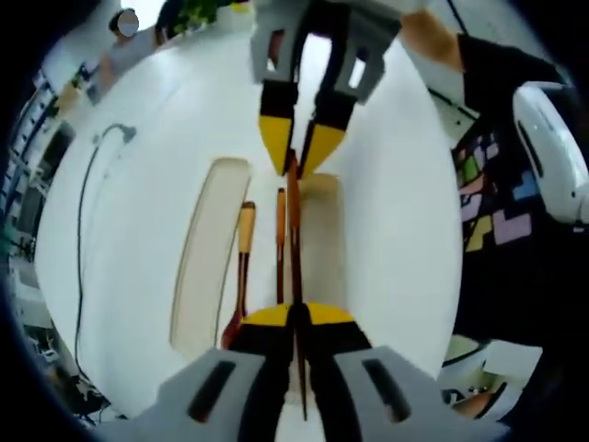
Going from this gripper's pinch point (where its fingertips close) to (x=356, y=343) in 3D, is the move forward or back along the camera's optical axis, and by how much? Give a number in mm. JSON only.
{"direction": "back", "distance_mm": 63}

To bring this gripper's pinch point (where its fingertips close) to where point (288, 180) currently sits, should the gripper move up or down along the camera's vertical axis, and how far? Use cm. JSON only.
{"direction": "up", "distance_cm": 7.8}

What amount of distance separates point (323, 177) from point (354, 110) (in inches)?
5.60

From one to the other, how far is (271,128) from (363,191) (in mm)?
138

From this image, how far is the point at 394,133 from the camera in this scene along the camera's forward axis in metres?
0.247

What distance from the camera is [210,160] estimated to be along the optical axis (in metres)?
0.223

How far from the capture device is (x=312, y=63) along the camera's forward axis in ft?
1.032

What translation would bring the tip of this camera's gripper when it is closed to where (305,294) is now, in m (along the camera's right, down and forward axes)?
(0.008, 0.022, 0.051)

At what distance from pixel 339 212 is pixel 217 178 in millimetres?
147

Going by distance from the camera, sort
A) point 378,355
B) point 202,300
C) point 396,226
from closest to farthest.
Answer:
point 378,355 < point 202,300 < point 396,226

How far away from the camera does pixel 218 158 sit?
222 mm

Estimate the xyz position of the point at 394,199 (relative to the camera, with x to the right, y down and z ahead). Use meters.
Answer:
(0.113, -0.023, 0.210)

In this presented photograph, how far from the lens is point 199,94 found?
277mm

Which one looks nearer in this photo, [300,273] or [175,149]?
[300,273]

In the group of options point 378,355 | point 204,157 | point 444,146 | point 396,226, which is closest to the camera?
point 378,355

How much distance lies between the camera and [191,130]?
243mm

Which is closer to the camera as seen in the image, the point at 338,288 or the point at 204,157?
the point at 338,288

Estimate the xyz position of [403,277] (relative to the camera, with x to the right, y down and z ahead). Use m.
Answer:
(0.113, 0.064, 0.181)

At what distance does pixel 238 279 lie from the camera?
0.176 m

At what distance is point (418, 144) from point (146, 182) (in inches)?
16.35

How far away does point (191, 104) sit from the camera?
0.873 feet

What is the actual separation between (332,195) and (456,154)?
10.38 inches

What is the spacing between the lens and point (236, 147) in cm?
22.9

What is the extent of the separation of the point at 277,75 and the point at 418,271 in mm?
225

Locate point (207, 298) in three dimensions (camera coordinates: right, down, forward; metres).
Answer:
(-0.094, 0.082, 0.169)

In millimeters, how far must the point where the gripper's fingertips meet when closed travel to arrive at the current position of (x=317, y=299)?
60
